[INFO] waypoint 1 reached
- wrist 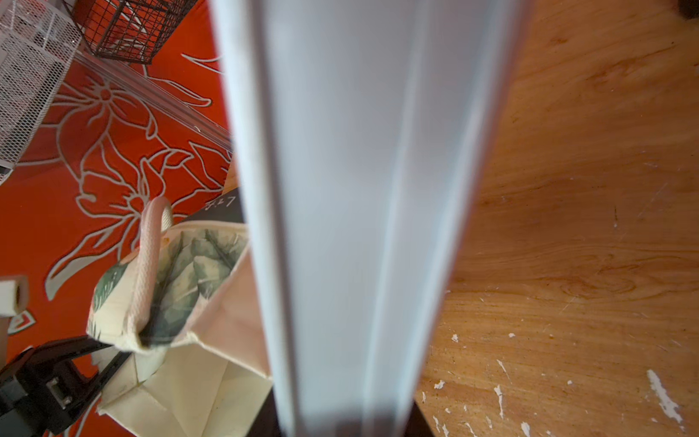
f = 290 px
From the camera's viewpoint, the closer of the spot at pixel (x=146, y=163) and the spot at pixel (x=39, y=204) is the spot at pixel (x=39, y=204).
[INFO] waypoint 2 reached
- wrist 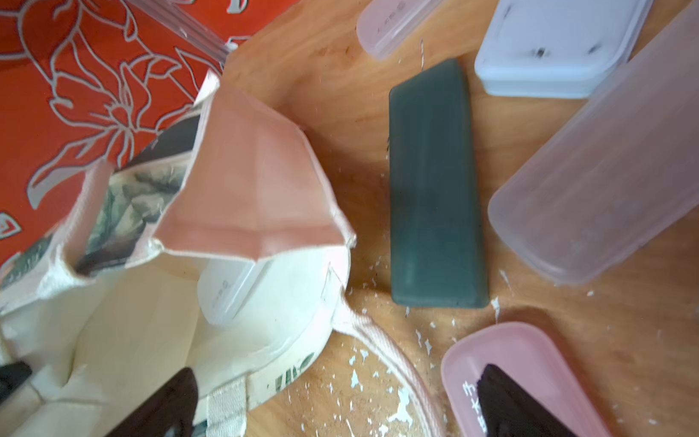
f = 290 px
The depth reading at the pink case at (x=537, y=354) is eighteen centimetres.
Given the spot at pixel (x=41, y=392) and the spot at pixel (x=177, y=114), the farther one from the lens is the spot at pixel (x=177, y=114).
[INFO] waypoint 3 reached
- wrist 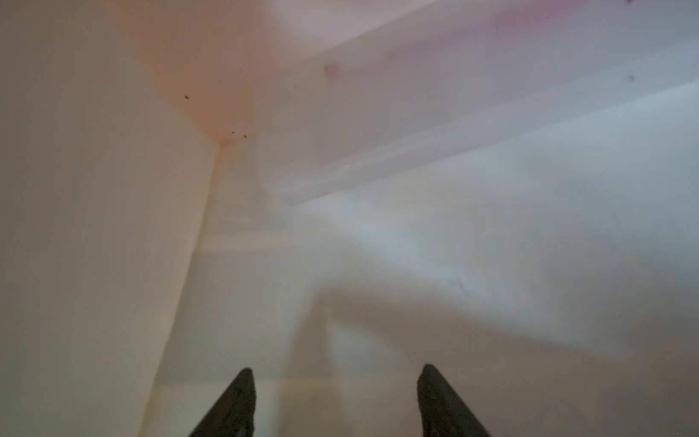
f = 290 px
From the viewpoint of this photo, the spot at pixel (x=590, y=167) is twelve centimetres away.
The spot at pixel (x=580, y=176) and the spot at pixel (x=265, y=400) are seventeen centimetres apart.
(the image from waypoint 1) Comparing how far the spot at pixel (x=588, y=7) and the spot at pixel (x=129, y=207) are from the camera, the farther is the spot at pixel (x=129, y=207).
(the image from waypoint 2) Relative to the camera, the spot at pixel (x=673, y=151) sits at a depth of seventeen centimetres.
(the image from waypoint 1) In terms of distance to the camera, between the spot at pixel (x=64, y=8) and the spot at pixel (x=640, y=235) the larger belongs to the spot at pixel (x=64, y=8).
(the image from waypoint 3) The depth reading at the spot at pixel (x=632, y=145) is twelve centimetres.
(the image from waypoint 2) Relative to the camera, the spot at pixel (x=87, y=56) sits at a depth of fifty-four centimetres.
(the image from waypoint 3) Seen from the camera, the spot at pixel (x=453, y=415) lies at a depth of seven centimetres.
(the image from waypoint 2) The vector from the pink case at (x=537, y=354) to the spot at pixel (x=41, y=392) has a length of forty-one centimetres.
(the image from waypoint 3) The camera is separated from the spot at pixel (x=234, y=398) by eight centimetres.
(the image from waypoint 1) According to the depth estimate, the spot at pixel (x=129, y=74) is sixty-two centimetres from the camera.
